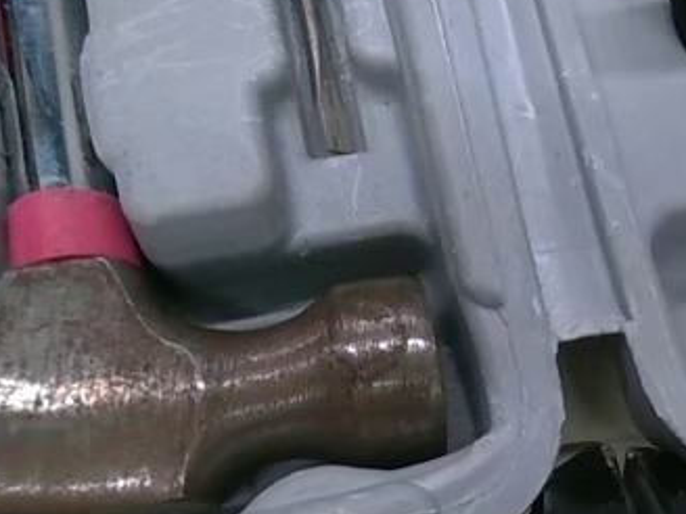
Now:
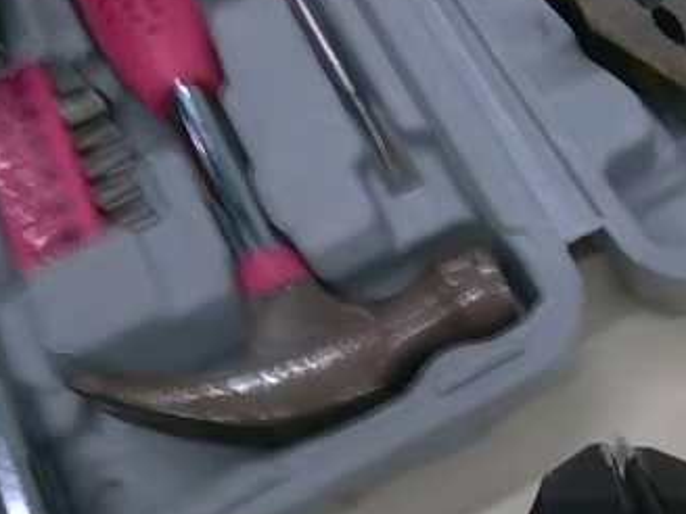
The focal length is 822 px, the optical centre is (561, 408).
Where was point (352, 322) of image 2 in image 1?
[161, 361]
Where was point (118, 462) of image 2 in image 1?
out of view
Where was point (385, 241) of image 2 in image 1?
[274, 229]
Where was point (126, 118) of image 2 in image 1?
out of view
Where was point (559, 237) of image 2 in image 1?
[550, 332]
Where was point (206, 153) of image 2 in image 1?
out of view
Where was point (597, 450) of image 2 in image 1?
on the gripper
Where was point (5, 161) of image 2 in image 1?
out of view
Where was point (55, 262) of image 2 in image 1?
out of view
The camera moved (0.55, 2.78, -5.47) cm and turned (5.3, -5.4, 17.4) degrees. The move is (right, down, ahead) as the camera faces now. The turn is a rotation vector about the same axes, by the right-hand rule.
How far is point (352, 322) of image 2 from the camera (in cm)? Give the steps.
In image 1: (161, 361)
Lens distortion: small
Without the rotation = (161, 361) rotated by (-5.3, 5.4, -17.4) degrees = (265, 543)
Disparity in y = 543 − 322 = 221 px
Pixels from centre = 543 − 408 = 135 px
Depth = (focal length × move down − pixels from centre × move ahead) ÷ disparity = (822 × 2.78 − 135 × (-5.47)) ÷ 221 = (2285.16 − (-738.45)) ÷ 221 = 3023.61 ÷ 221 = 13.7 cm
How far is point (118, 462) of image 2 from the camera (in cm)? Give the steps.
In image 1: out of view, so can't triangulate
Depth ≈ 14.5 cm
